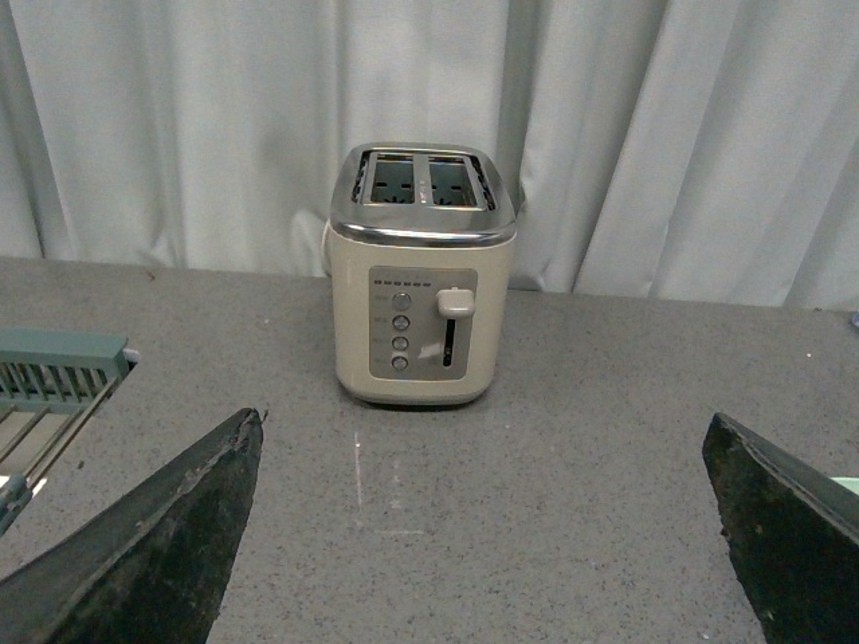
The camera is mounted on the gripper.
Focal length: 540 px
Question: how far are the fingertips from the cream toaster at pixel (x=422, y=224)? [meters] Number only.
Answer: 0.319

